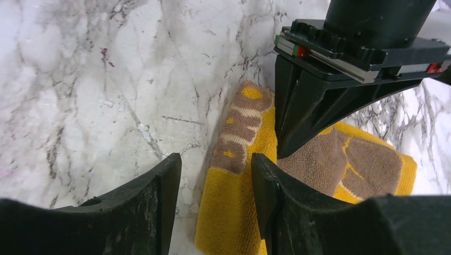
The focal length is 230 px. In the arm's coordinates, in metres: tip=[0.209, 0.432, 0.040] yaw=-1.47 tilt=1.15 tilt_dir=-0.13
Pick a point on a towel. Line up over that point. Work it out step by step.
Towel: pixel (347, 163)
Where the gripper would land: (208, 159)
Gap right in the image ≈ 0.138 m
Gap up in the image ≈ 0.000 m
Image right, in the arm's axes = (cos(yaw), sin(yaw)) = (cos(-1.47), sin(-1.47)) = (0.101, -0.995)
Image up, in the arm's axes = (-sin(yaw), cos(yaw)) = (0.995, 0.101)
Move = gap right × image right + gap up × image up = 0.138 × (0.101, -0.995) + 0.000 × (0.995, 0.101) = (0.014, -0.137) m
New position = tip + move = (0.209, 0.432) + (0.014, -0.137) = (0.223, 0.295) m
Length of the move = √(0.014² + (-0.137)²) = 0.138 m
Lined up before moving (within 0.02 m)? 0.138 ≥ 0.02, so no
